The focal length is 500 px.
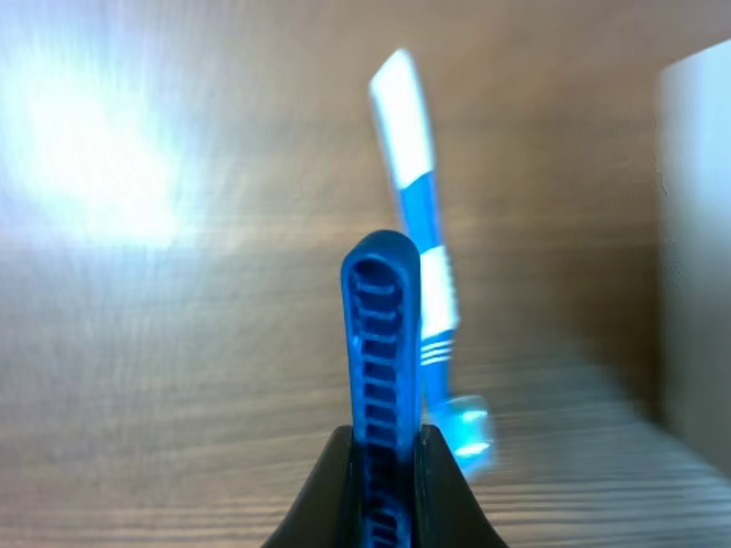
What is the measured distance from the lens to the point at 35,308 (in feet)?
0.760

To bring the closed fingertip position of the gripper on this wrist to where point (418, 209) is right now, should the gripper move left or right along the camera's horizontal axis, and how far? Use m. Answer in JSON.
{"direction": "right", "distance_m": 0.021}

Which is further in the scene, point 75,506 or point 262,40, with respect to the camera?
point 75,506

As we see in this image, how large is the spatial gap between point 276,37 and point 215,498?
0.721ft

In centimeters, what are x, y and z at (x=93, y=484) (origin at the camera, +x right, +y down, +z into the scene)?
(-13.0, 10.2, 24.2)

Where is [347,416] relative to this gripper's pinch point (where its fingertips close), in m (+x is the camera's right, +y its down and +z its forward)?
(-0.012, 0.036, 0.148)

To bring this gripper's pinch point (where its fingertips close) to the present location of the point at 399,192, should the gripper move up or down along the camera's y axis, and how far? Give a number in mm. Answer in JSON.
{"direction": "up", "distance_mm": 72}

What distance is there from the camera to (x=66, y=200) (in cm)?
22.6

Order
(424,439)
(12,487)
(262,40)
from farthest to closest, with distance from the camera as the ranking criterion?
(12,487)
(262,40)
(424,439)

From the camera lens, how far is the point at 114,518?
24.5 centimetres

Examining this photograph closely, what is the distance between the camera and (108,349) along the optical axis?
0.771 feet

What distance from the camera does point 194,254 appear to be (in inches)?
9.09

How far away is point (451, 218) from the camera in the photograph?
0.763 ft

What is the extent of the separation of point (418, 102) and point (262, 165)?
76mm

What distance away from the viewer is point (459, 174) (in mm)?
230

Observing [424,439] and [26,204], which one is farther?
[26,204]

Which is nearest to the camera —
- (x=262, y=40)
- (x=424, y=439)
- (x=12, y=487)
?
(x=424, y=439)

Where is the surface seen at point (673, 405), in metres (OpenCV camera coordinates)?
(0.158, 0.068, 0.244)

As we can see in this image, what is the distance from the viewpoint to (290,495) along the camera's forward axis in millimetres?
247

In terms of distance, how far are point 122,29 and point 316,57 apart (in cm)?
8.4

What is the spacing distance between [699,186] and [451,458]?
0.218 meters

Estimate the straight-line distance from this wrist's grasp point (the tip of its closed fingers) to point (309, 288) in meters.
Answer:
0.145

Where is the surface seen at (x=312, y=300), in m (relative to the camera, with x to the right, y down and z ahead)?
(-0.024, 0.013, 0.235)

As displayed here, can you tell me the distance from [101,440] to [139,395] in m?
0.029

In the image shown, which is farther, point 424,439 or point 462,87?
point 462,87

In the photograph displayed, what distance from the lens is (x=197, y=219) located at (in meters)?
0.229

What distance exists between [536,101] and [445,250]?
0.082m
